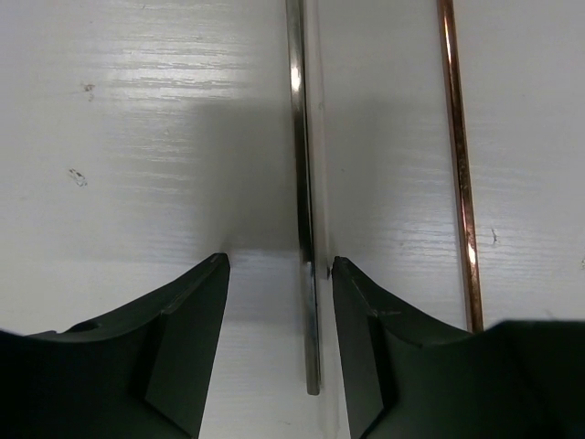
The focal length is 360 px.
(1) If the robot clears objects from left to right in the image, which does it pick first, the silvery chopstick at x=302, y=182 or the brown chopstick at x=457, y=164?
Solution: the silvery chopstick
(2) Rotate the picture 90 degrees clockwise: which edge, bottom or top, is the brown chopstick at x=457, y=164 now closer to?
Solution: bottom
